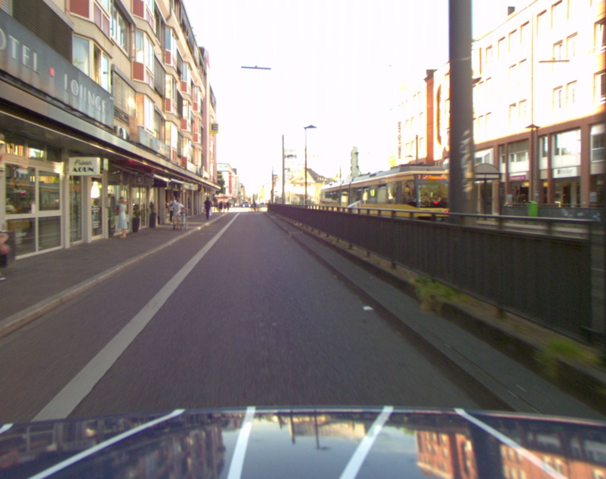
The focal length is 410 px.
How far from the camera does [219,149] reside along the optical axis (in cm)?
5722

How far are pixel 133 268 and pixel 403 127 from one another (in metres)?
55.6

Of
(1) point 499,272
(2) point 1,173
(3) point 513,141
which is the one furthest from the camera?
(3) point 513,141

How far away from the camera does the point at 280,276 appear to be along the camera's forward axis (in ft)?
29.0

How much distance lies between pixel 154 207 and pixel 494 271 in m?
19.8

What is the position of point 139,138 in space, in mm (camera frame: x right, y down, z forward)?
(-6449, -3928, 14902)

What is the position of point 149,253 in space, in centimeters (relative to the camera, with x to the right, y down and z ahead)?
(-480, 45, 1206)

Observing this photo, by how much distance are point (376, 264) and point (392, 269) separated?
45.7 inches

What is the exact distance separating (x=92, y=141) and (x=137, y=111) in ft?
27.6

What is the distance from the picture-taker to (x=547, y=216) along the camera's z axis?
19.6 meters

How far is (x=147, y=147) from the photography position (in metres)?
16.1

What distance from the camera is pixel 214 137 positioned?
50965 mm

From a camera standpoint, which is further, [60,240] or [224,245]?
[224,245]

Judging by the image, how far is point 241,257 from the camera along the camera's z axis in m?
11.6

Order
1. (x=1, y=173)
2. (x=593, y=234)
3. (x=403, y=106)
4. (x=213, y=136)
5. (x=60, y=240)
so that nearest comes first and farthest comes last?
(x=1, y=173), (x=60, y=240), (x=593, y=234), (x=213, y=136), (x=403, y=106)

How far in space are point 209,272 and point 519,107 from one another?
115 feet

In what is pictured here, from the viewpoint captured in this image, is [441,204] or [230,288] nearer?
[230,288]

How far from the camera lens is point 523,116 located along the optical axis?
116 ft

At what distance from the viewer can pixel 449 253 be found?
494 centimetres

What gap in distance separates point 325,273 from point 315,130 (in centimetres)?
1049

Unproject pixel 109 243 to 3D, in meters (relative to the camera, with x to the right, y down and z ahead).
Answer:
(-7.06, 0.14, 13.95)

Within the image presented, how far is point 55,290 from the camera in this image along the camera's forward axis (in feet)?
22.9

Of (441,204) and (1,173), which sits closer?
(1,173)
